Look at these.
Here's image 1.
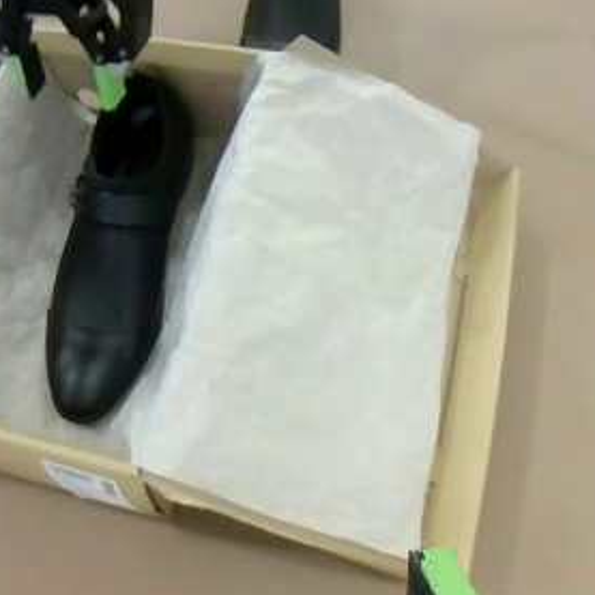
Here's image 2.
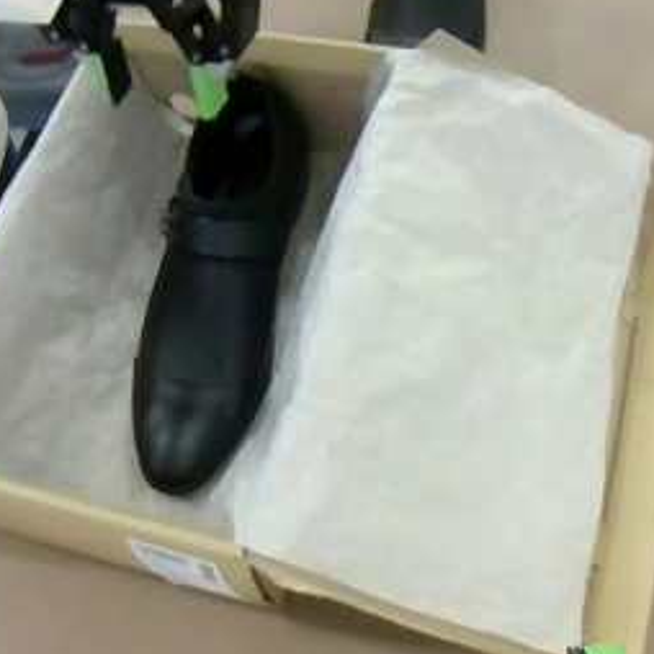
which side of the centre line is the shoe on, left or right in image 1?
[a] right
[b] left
b
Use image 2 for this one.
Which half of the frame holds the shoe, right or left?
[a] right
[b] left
b
